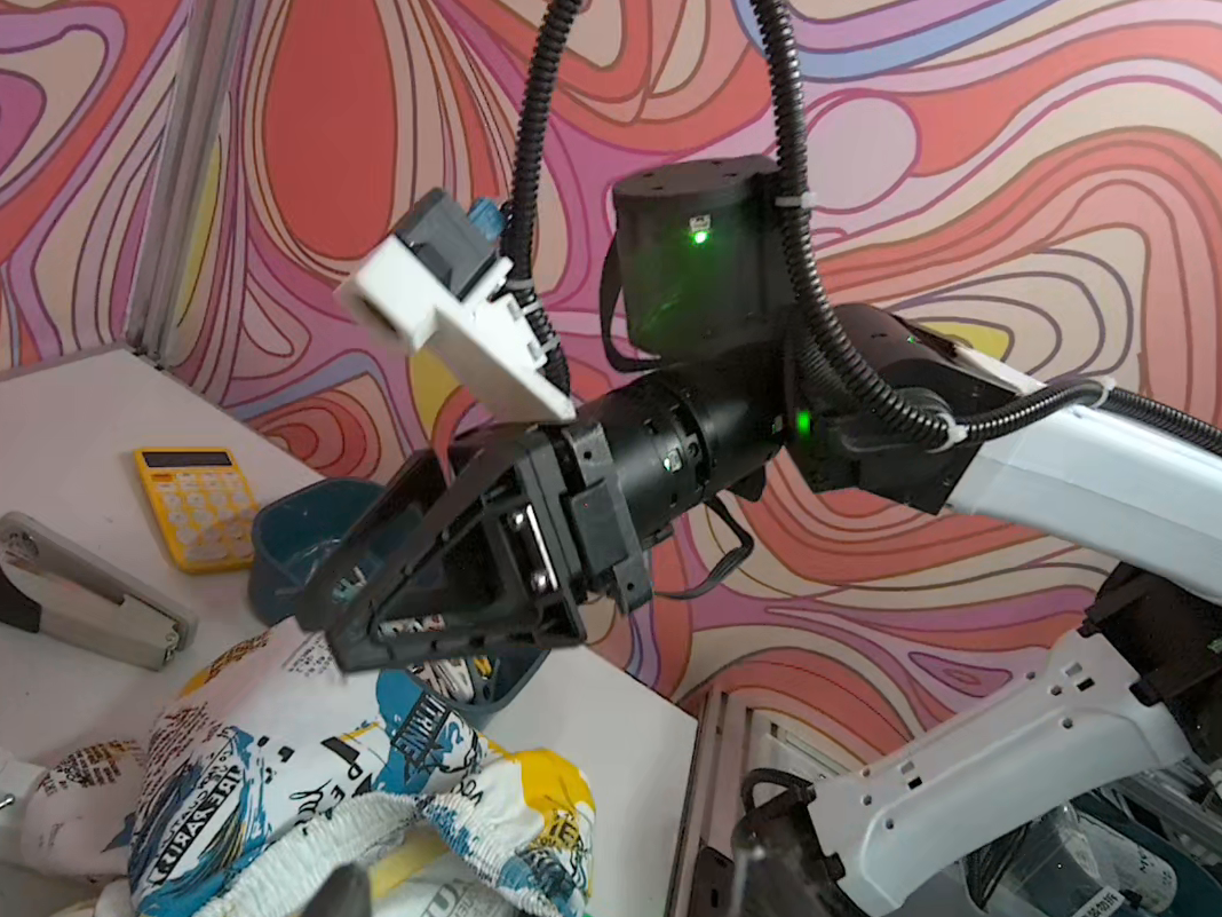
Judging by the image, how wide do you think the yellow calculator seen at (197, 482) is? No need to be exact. 8 centimeters, roughly.
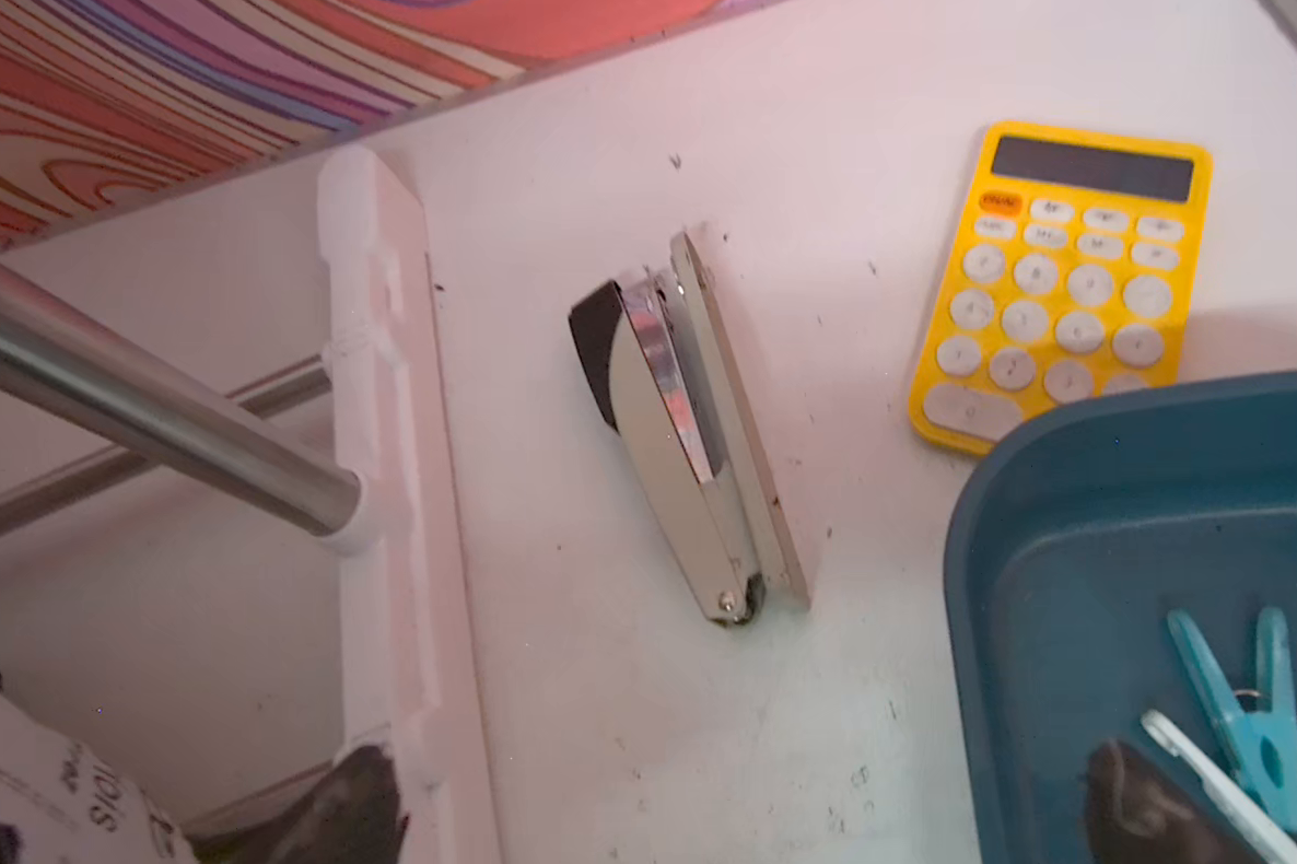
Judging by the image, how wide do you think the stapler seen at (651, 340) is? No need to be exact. 5 centimeters, roughly.
